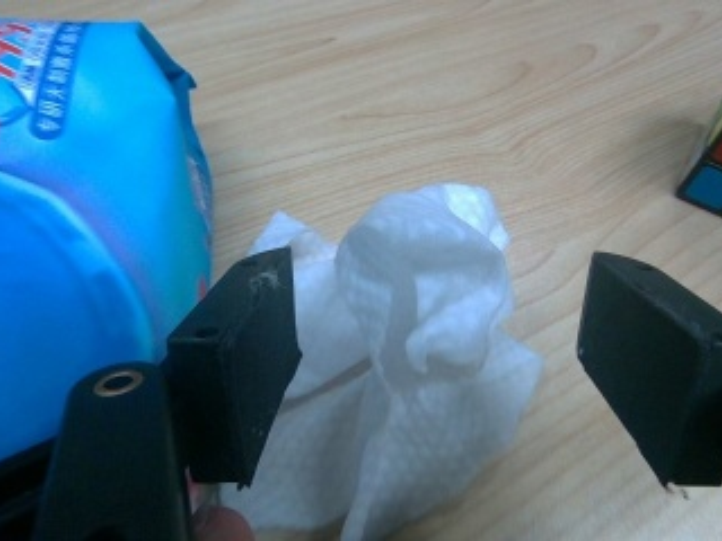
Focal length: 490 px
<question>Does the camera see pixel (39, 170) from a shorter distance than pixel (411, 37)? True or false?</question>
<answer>true</answer>
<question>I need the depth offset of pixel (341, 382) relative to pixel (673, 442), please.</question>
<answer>5.1 cm</answer>
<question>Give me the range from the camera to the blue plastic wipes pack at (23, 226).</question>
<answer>9.0 cm</answer>
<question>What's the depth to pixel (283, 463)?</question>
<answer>10.7 cm</answer>
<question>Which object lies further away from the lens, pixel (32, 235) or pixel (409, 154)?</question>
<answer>pixel (409, 154)</answer>
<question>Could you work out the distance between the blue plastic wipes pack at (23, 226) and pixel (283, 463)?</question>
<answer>6.7 cm</answer>
